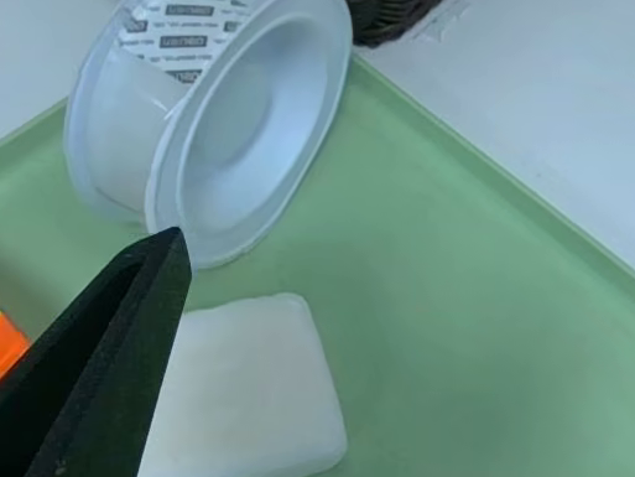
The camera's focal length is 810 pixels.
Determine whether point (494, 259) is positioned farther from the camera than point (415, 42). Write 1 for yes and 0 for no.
0
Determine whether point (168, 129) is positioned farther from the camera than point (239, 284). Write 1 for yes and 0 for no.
0
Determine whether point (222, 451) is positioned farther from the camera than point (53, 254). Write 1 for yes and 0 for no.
0
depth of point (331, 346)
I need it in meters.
0.295 m
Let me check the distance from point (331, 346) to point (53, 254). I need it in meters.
0.110 m
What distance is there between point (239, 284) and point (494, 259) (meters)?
0.099 m
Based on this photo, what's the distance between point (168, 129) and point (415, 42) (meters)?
0.179 m
